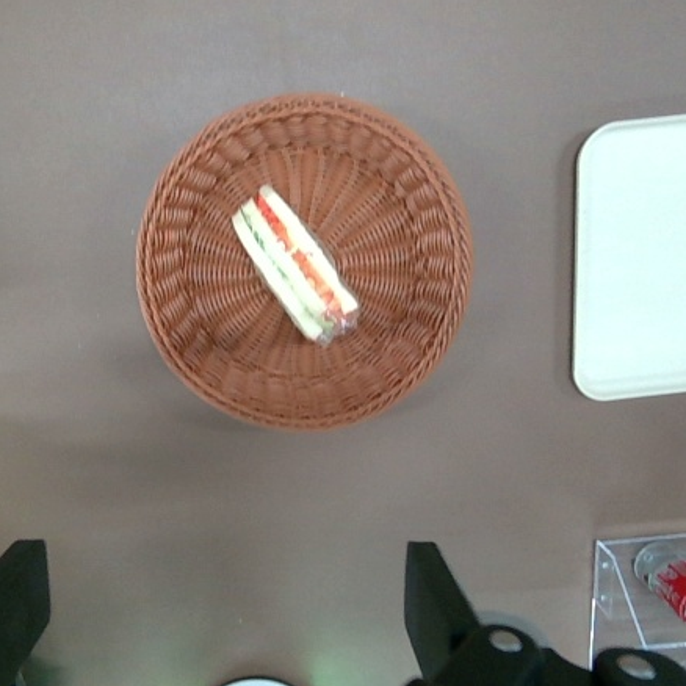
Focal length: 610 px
1. If the camera had to dodge the round reddish-brown basket at 194,317, which way should it dodge, right or left?
right
2. After flipping this image so left swaps with right, is the flat cream tray at 680,254 on the left or right?
left
